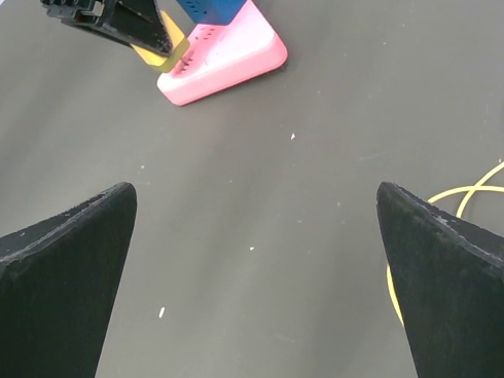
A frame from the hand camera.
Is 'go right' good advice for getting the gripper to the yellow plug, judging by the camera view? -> No.
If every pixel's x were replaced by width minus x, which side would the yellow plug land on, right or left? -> Right.
